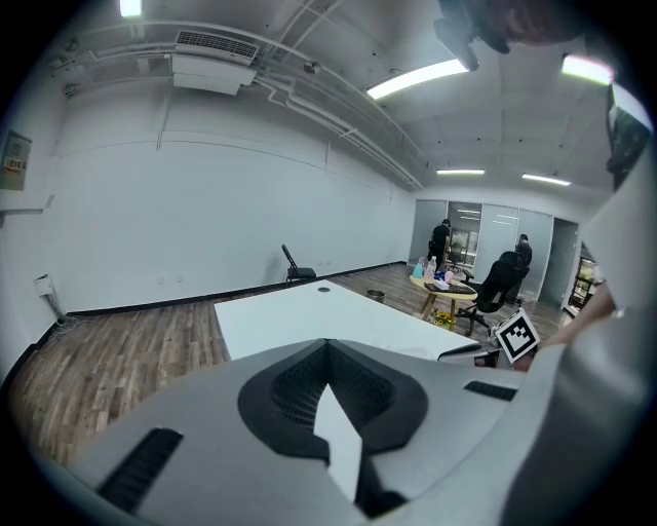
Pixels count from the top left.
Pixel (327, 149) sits 267 cm from the camera.
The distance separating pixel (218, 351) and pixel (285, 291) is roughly 112 cm.
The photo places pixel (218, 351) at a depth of 114 cm.
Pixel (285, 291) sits 75 cm from the camera.
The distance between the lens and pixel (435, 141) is 309 cm.
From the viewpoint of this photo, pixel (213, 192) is 171 cm away.
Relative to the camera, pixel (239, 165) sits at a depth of 183 cm.
